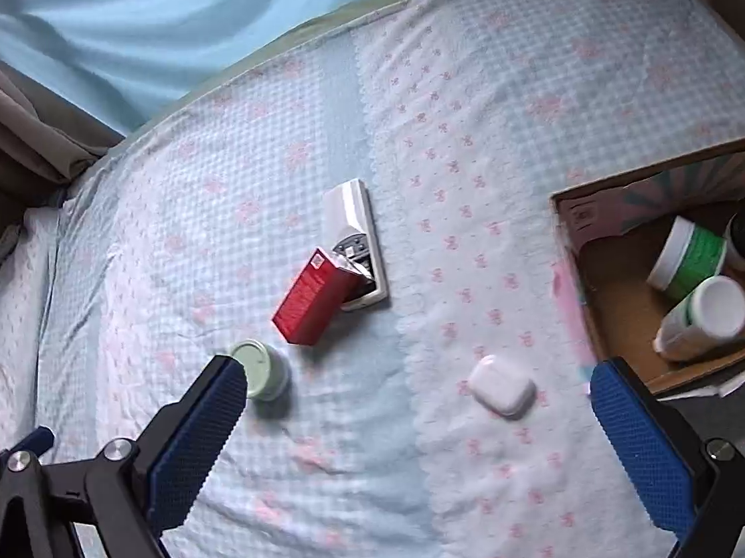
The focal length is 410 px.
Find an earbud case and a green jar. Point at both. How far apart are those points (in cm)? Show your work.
Earbud case: at (502, 385), depth ≈ 35.9 cm
Green jar: at (262, 368), depth ≈ 41.8 cm
Offset across the image ≈ 24.9 cm
Depth offset = 41.8 - 35.9 = 5.9 cm
Straight-line distance = sqrt(offset across the image^2 + depth offset^2) = sqrt(24.9^2 + 5.9^2) = 25.6 cm
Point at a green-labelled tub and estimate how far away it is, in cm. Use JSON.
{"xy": [686, 254], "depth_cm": 29.1}
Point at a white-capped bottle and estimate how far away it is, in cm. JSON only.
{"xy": [706, 316], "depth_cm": 23.2}
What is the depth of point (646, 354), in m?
0.327
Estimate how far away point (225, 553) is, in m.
0.365
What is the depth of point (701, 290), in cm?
24.1
